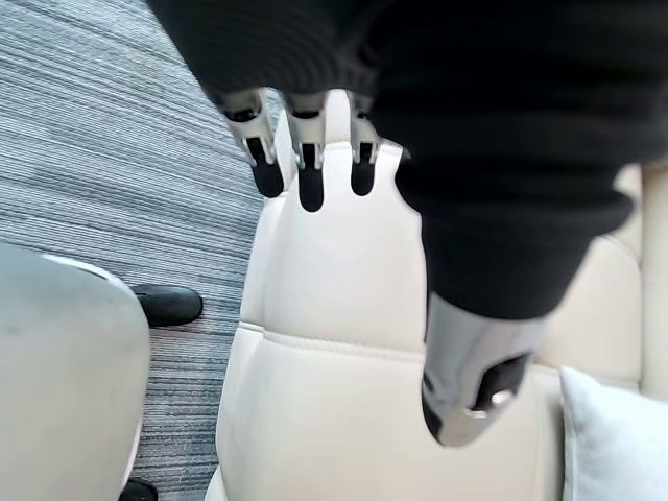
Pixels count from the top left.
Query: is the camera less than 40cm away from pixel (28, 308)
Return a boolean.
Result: True
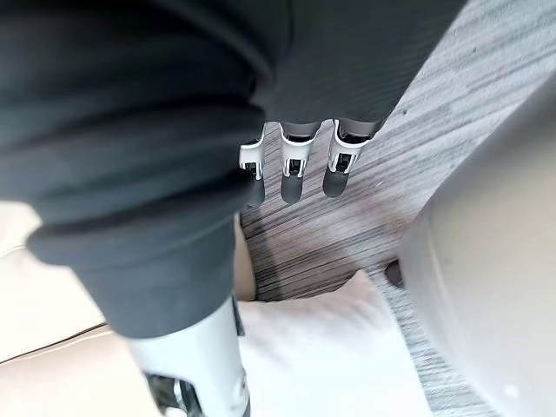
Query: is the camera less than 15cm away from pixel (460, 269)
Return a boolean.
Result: True
